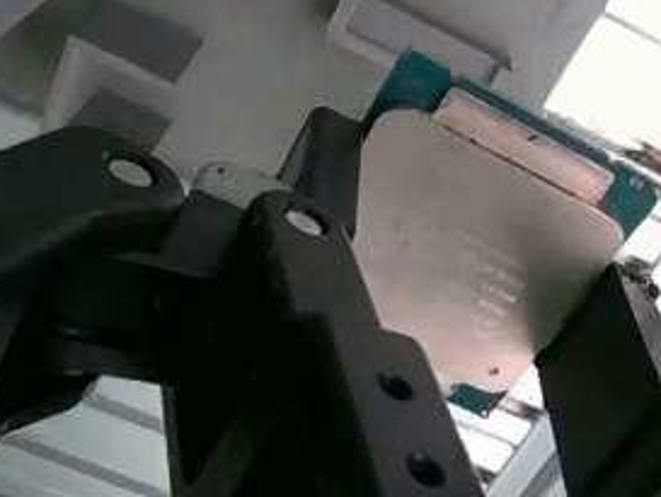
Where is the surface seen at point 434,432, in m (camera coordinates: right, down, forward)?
(0.009, 0.016, 0.084)

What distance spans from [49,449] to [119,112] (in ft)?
0.592

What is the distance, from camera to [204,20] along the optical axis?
314 millimetres

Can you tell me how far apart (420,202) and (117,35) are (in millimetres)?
180

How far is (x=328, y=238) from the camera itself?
0.111 metres

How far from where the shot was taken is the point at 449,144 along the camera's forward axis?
0.461 feet

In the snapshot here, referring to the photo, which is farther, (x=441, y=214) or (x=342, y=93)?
(x=342, y=93)

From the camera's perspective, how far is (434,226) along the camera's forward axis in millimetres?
148

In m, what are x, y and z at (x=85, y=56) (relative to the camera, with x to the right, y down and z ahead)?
(-0.070, -0.055, 0.286)

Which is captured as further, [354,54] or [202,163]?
[202,163]

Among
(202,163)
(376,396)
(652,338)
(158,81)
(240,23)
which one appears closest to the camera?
(376,396)

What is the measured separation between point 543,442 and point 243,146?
17.7 cm

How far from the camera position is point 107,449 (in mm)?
425

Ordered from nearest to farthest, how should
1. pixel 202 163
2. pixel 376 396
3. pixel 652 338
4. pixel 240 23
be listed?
pixel 376 396
pixel 652 338
pixel 240 23
pixel 202 163

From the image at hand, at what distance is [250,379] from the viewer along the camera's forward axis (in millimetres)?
100

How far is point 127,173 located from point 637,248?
0.272 m

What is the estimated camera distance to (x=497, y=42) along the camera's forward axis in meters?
0.305

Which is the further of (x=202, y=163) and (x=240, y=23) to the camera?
(x=202, y=163)

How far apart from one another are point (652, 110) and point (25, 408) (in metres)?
0.264

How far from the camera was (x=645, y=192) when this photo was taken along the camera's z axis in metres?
0.143

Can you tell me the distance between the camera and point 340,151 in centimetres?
13.9

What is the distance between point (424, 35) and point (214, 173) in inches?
7.25

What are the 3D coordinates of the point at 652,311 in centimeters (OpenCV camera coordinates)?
(4.9, 1.0, 14.3)
